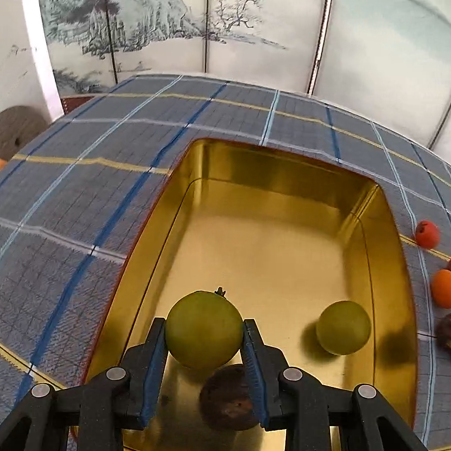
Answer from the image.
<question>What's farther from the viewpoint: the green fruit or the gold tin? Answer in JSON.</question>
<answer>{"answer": "gold tin"}</answer>
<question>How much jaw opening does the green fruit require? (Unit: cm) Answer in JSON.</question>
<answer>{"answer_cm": 3.4}</answer>
